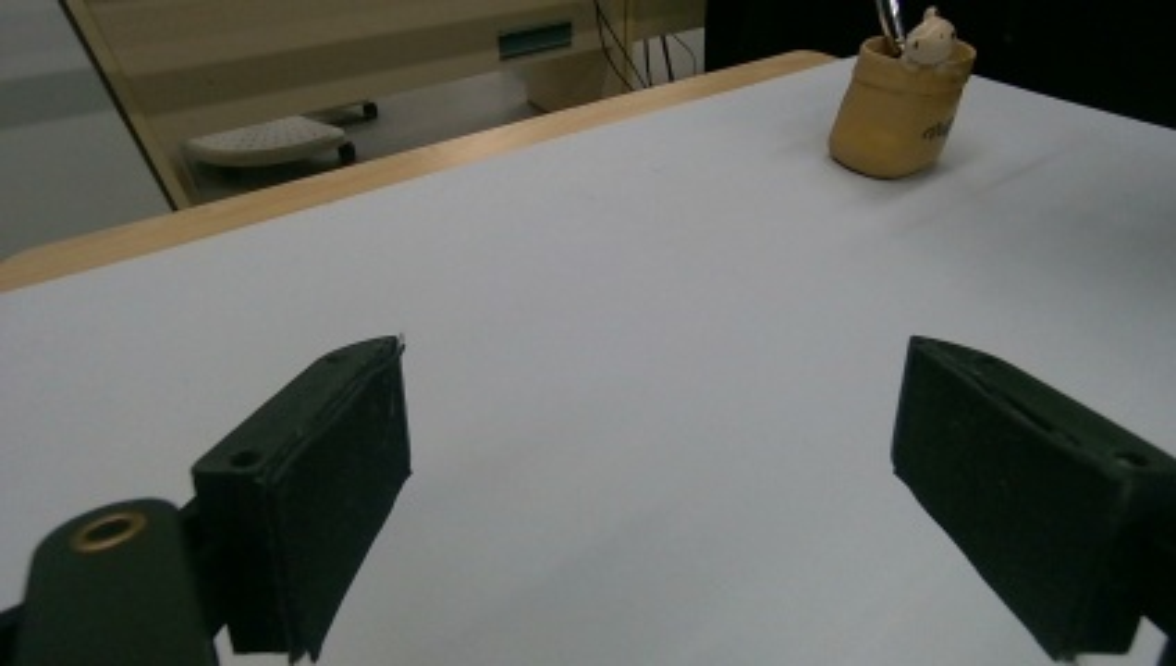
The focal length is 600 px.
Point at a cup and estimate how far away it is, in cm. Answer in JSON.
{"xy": [897, 117], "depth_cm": 39.9}
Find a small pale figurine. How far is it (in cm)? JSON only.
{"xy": [927, 37], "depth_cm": 36.1}
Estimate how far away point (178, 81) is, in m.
1.18
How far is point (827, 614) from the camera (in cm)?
19.7
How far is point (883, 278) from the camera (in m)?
0.34
